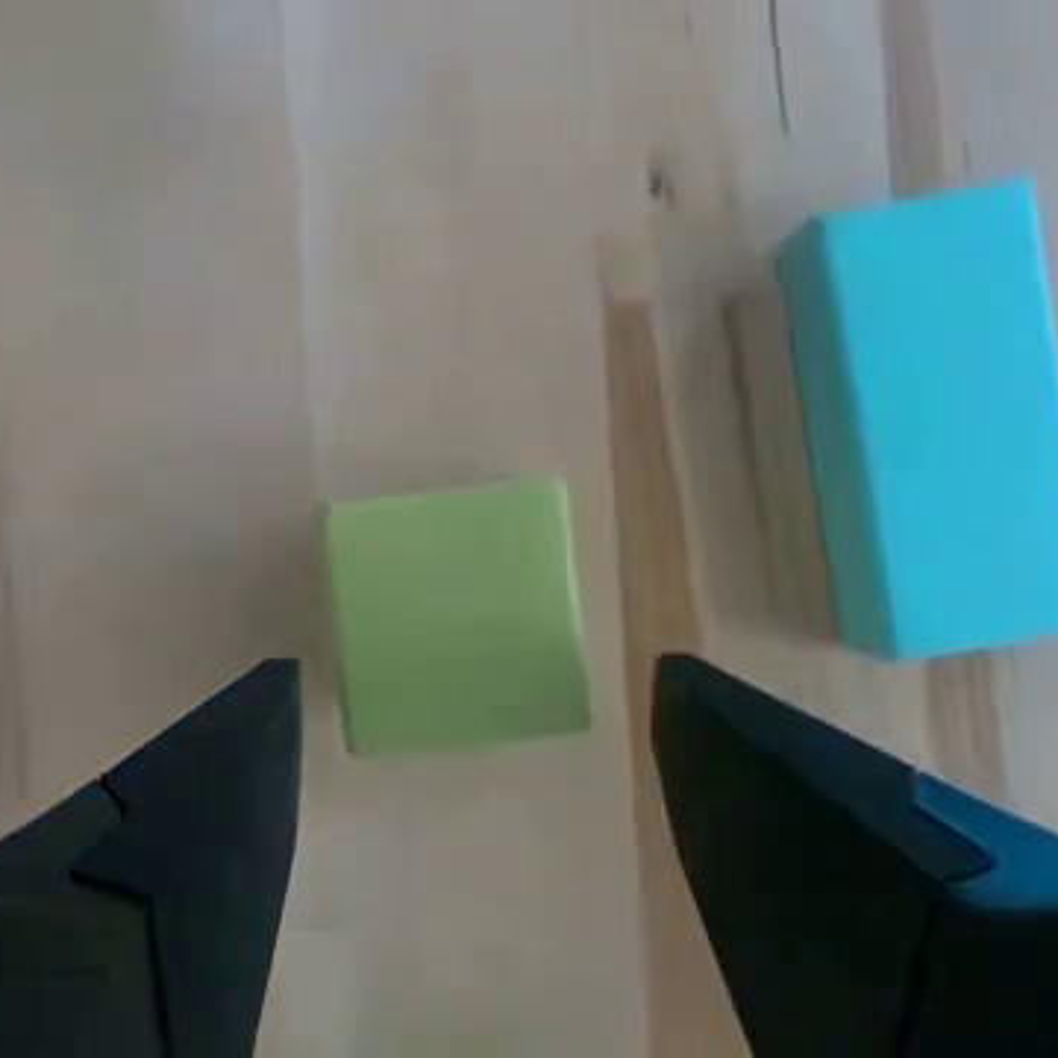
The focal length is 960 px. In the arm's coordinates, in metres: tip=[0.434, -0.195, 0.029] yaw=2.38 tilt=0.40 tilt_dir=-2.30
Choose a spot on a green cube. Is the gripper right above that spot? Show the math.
Green cube: pixel (459, 615)
Where the gripper would land: (487, 686)
Error right in the picture ≈ -0.003 m
Error up in the picture ≈ 0.008 m
Picture right, in the arm's axes = (cos(yaw), sin(yaw)) = (cos(2.38), sin(2.38)) = (-0.724, 0.690)
Picture up, in the arm's axes = (-sin(yaw), cos(yaw)) = (-0.690, -0.724)
Move = error right * picture right + error up * picture up = -0.003 * (-0.724, 0.690) + 0.008 * (-0.690, -0.724) = (-0.003, -0.008) m
New position = tip + move = (0.434, -0.195) + (-0.003, -0.008) = (0.431, -0.203) m
Length of the move = sqrt((-0.003)^2 + (-0.008)^2) = 0.009 m
Lined up (within 0.02 m)? 0.009 < 0.02, so yes
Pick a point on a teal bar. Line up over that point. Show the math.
Teal bar: pixel (938, 415)
Where the gripper would land: (487, 686)
Error right in the picture ≈ 0.062 m
Error up in the picture ≈ 0.035 m
Picture right, in the arm's axes = (cos(yaw), sin(yaw)) = (cos(2.38), sin(2.38)) = (-0.724, 0.690)
Picture up, in the arm's axes = (-sin(yaw), cos(yaw)) = (-0.690, -0.724)
Move = error right * picture right + error up * picture up = 0.062 * (-0.724, 0.690) + 0.035 * (-0.690, -0.724) = (-0.069, 0.017) m
New position = tip + move = (0.434, -0.195) + (-0.069, 0.017) = (0.365, -0.178) m
Length of the move = sqrt((-0.069)^2 + 0.017^2) = 0.071 m
Lined up to begin with (within 0.02 m)? 0.071 >= 0.02, so no
